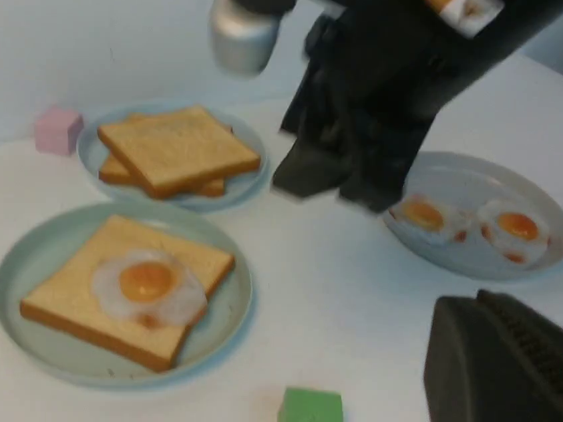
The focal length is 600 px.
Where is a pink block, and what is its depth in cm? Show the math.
Location: (58, 129)
Endpoints: (53, 154), (62, 108)
Span in the image = sqrt((62 - 53)^2 + (154 - 108)^2) = 47 px
Real span: about 5.0 cm
Distance = focal length * real span / span in the image = 600 * 5.0 / 47 = 63.8 cm
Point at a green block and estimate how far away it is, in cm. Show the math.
Location: (310, 404)
Endpoints: (281, 404), (342, 404)
Span in the image = 342 - 281 = 61 px
Real span: about 3.9 cm
Distance = focal length * real span / span in the image = 600 * 3.9 / 61 = 38.4 cm
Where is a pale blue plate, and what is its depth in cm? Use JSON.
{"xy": [92, 155], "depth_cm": 60.9}
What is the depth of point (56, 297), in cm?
41.9
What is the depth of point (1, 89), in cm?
57.9
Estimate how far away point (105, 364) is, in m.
0.410
